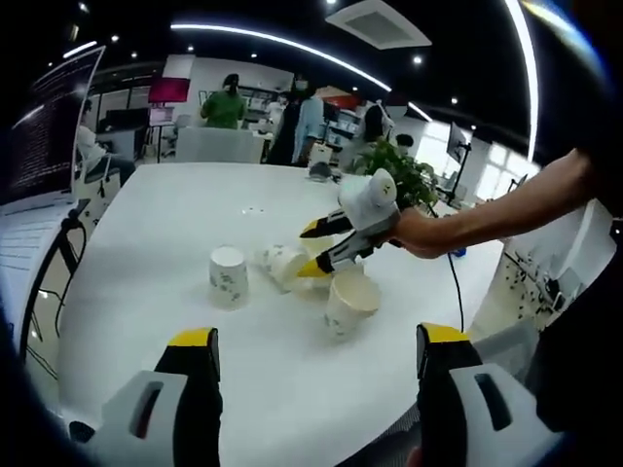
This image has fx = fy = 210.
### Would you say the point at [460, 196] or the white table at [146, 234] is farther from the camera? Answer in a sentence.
I think the point at [460, 196].

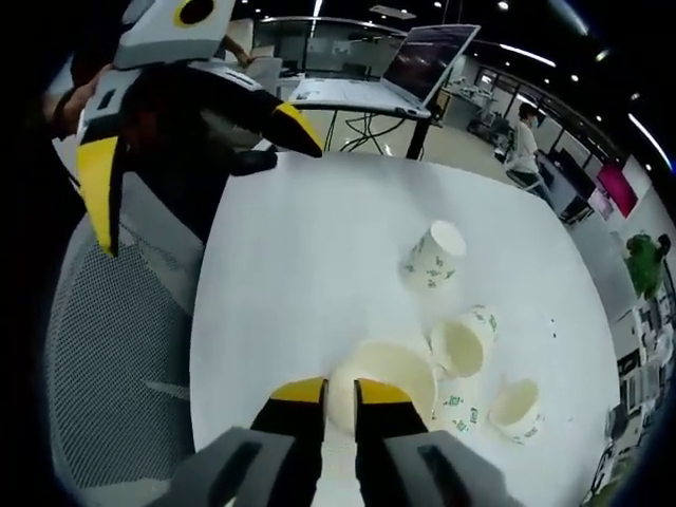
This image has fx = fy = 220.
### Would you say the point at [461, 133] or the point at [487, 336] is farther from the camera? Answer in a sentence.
I think the point at [461, 133].

